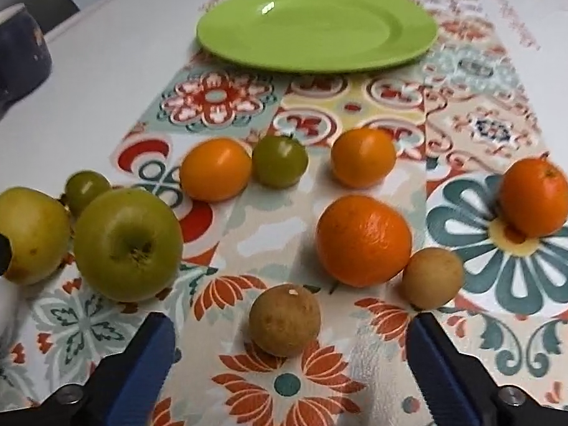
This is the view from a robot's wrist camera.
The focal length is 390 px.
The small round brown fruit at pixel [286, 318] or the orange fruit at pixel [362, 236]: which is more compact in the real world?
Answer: small round brown fruit
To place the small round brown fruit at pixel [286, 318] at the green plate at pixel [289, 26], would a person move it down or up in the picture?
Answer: up
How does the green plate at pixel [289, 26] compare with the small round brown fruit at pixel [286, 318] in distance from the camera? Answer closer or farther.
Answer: farther
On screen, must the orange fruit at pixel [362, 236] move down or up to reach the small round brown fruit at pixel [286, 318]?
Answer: down
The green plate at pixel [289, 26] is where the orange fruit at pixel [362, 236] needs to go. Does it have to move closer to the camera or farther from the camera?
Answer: farther
